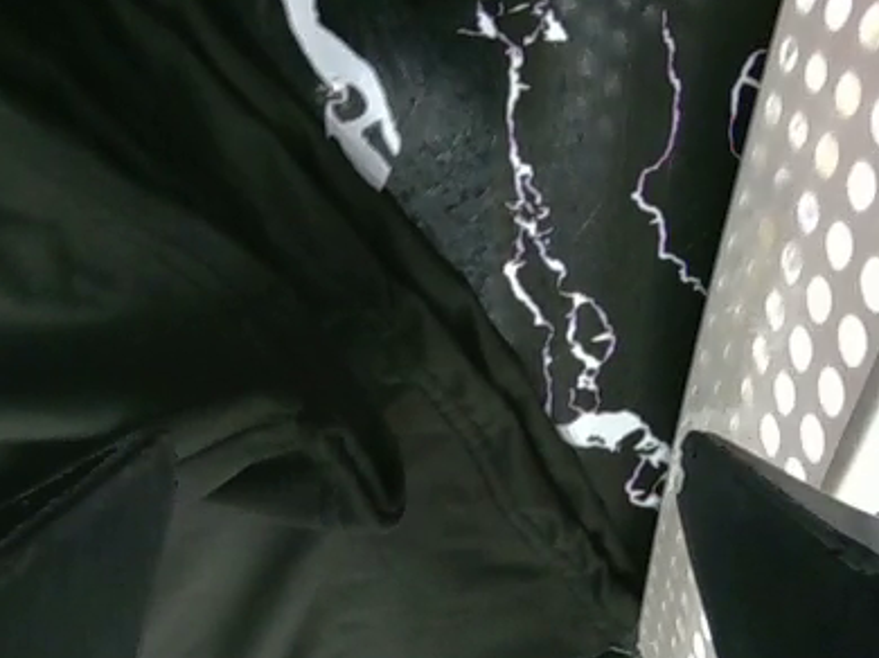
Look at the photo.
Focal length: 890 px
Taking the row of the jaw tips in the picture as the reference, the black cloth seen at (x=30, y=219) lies above it.
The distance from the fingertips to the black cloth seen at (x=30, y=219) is 8.7 centimeters.
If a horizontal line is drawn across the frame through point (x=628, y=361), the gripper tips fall below it.
